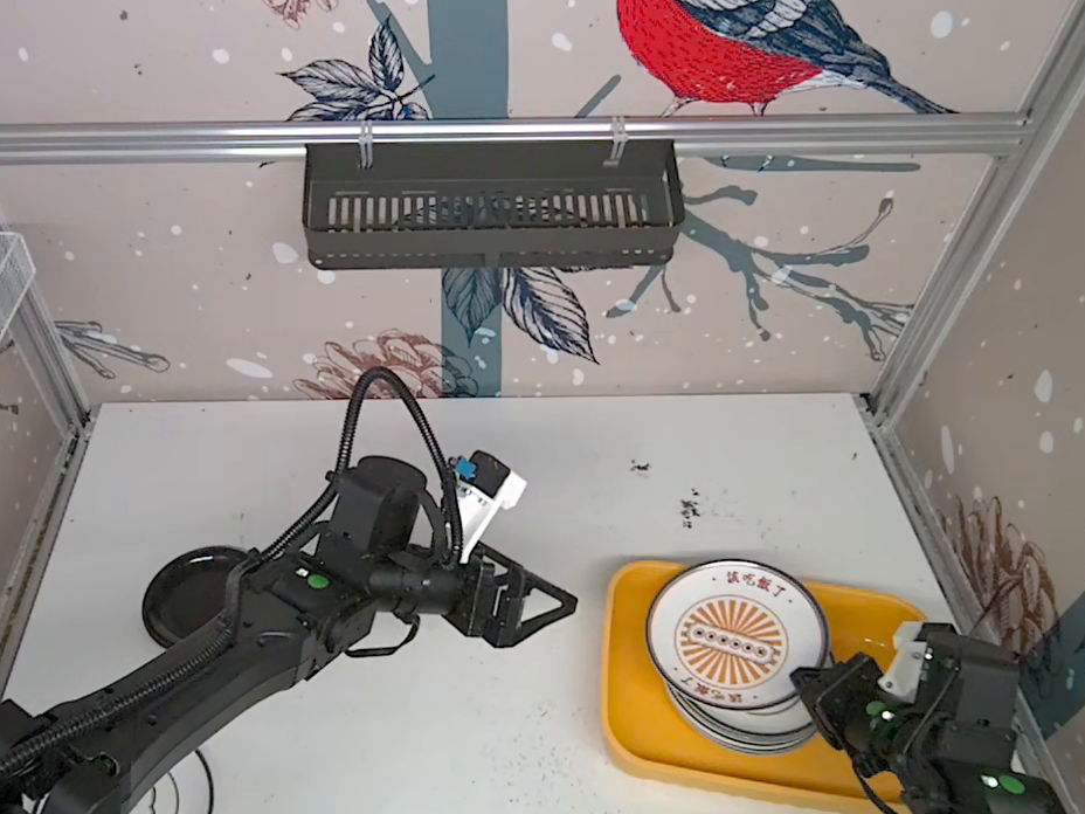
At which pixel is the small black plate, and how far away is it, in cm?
(172, 587), 102.0 cm
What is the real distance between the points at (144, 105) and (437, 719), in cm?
73.9
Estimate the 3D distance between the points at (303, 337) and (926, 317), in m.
0.84
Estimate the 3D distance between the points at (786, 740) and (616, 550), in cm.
30.3
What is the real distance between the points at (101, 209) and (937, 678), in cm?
99.9
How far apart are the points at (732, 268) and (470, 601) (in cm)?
66.4
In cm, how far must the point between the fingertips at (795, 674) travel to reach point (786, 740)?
7.3
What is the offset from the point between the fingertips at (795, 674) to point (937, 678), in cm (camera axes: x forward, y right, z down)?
-19.4, 2.6, -4.1
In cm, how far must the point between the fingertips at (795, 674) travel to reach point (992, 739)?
22.6
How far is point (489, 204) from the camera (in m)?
1.05
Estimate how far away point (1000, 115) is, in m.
0.93
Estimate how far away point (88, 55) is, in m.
0.90
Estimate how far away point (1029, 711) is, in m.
0.98
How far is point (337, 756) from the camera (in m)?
0.90
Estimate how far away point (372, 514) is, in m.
0.63
